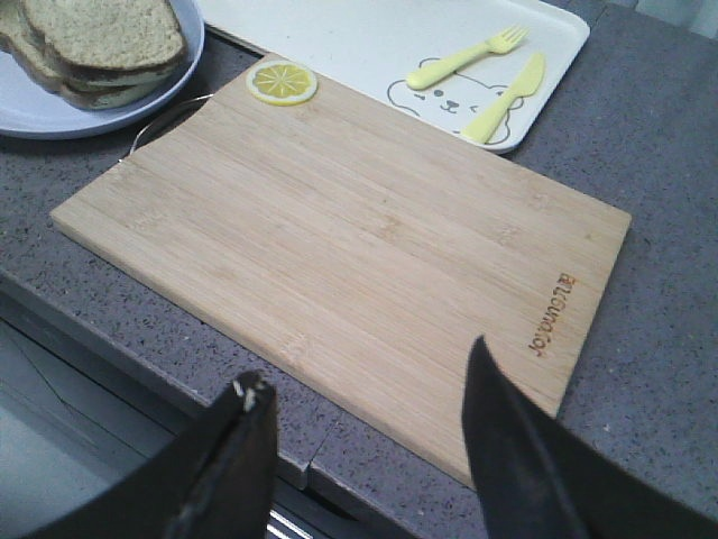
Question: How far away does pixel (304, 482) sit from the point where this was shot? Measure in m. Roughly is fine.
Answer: About 0.30 m.

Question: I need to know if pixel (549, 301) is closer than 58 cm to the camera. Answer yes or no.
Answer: Yes.

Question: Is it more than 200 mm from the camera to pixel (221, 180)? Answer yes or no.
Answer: Yes.

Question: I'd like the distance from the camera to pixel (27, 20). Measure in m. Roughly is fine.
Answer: About 0.43 m.

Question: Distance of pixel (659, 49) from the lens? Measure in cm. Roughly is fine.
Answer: About 60 cm.

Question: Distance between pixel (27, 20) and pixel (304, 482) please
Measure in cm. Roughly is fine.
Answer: About 40 cm.

